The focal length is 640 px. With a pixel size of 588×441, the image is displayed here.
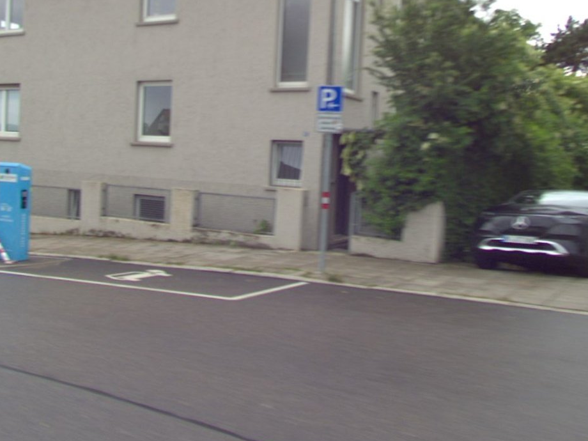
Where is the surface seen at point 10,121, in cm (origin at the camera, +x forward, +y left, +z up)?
(1850, 847, 285)

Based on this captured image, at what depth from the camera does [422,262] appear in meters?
11.5

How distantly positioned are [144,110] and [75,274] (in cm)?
683

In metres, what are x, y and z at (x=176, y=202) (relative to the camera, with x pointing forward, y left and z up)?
(14.40, 2.69, 0.40)

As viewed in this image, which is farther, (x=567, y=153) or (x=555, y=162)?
(x=567, y=153)

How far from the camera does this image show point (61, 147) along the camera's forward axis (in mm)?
17319

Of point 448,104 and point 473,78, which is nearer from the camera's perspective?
point 473,78

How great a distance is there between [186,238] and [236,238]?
1374 mm

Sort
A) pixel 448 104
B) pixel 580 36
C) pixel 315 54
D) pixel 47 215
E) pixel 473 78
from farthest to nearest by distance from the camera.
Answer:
1. pixel 580 36
2. pixel 47 215
3. pixel 315 54
4. pixel 448 104
5. pixel 473 78

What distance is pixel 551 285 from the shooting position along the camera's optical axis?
9.58m

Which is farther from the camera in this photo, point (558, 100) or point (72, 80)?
point (72, 80)

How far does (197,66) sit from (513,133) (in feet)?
24.4

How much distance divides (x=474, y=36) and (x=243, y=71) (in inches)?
205

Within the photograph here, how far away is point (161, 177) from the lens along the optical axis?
15726 millimetres

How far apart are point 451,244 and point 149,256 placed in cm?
573

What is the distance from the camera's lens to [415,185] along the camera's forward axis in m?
11.5

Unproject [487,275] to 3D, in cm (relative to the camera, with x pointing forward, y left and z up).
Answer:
(1034, -305, -83)

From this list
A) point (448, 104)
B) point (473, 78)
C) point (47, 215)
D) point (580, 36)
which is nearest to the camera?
point (473, 78)

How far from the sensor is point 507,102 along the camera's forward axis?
11.5 metres

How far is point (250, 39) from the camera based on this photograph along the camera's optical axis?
46.9ft

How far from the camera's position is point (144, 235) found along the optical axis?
14.9 meters

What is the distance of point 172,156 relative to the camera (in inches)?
611

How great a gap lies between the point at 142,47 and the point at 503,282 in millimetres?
10620
